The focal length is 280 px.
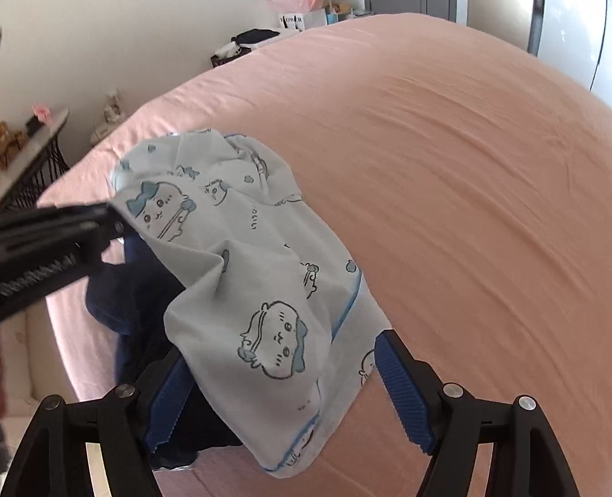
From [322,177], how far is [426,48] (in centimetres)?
53.9

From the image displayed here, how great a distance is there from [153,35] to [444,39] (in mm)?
1528

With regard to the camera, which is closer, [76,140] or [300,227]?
[300,227]

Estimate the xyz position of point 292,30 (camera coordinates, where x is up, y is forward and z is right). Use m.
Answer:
(1.477, 1.488, -0.073)

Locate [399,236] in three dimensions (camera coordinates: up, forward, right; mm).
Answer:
(11, 237, 82)

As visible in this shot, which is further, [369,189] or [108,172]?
[108,172]

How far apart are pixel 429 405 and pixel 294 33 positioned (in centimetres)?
200.8

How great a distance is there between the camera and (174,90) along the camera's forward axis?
48.8cm

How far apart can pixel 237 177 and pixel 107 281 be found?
148 mm

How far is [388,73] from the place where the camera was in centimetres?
42.7

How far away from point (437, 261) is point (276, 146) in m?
0.22

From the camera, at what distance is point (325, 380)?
173mm

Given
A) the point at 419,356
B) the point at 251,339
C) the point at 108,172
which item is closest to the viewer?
the point at 251,339

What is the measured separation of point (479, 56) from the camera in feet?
1.62

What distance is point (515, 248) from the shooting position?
21.6 cm

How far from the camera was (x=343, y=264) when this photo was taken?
211 mm

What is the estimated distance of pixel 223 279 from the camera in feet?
0.43

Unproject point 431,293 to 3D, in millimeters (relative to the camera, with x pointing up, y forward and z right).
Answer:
(-35, 205, 100)

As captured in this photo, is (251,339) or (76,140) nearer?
(251,339)

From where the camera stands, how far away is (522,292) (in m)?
0.19

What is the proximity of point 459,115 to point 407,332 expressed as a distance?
13.13 inches

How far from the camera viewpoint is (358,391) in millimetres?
172

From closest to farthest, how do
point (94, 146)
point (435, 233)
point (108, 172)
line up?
point (435, 233), point (108, 172), point (94, 146)
